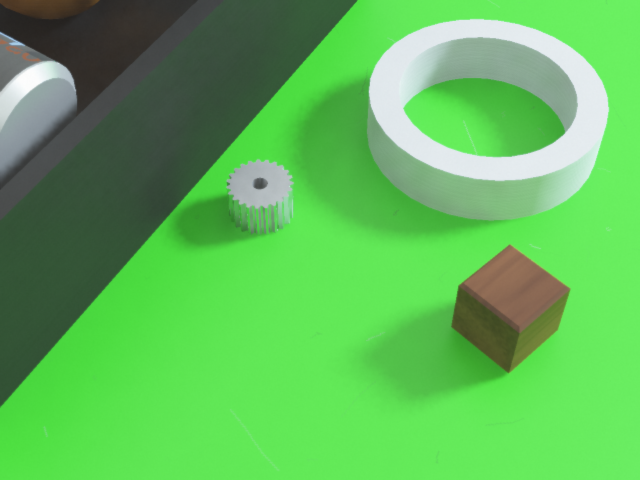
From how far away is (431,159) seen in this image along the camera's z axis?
41.0 cm

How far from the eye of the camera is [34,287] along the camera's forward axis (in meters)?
0.35

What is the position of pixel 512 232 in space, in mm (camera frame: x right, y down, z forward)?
(79, -3, 417)

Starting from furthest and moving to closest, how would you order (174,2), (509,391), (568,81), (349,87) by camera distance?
(174,2), (349,87), (568,81), (509,391)

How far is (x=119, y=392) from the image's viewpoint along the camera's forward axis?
368 millimetres

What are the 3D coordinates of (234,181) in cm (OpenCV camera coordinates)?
(-3.5, -2.4, 41.2)

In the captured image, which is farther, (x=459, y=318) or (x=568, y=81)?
(x=568, y=81)

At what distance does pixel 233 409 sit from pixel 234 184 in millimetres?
96

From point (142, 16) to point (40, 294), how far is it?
0.19 meters

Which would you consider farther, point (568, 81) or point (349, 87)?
point (349, 87)

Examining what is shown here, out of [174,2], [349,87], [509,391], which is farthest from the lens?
[174,2]

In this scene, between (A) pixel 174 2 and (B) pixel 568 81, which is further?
(A) pixel 174 2

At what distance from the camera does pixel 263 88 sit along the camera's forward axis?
1.498 ft

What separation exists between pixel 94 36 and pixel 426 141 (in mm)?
180

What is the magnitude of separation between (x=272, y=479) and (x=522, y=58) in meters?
0.23

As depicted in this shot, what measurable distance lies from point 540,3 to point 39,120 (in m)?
0.27

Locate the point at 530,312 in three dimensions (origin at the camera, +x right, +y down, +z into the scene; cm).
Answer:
(7.4, 2.5, 35.6)

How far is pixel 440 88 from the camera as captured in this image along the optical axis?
47.3cm

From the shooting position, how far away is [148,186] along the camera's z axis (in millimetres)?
398

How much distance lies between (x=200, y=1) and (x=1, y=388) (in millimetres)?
163

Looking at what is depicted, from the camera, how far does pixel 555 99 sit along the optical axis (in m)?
0.46

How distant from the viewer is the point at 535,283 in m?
0.36

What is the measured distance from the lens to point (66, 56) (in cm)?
48.3
